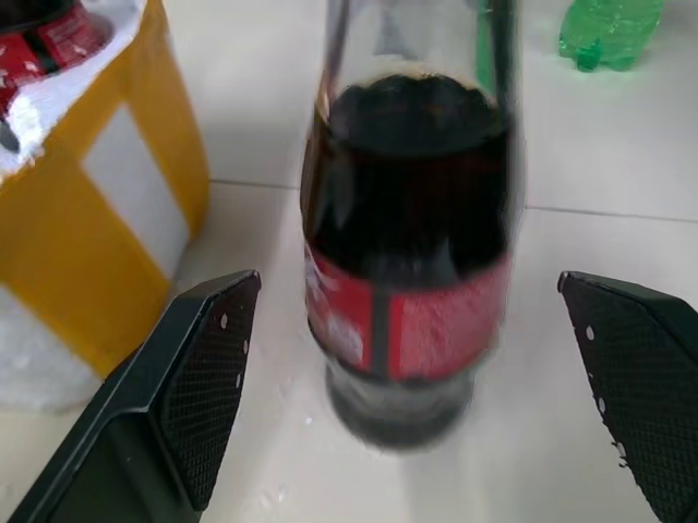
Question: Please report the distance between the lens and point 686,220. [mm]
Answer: Around 234mm.

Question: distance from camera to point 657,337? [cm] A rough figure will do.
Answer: Around 7cm.

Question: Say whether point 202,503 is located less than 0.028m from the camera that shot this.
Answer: No.

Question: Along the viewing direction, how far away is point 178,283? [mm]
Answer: Around 220mm.

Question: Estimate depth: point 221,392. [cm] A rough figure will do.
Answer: Around 8cm.

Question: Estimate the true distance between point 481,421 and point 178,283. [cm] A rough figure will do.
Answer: Around 16cm.

